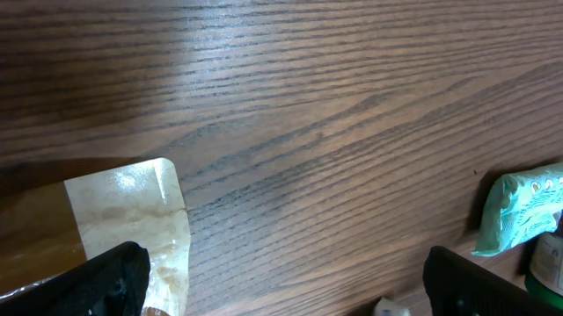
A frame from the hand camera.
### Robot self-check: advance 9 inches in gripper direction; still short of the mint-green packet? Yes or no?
No.

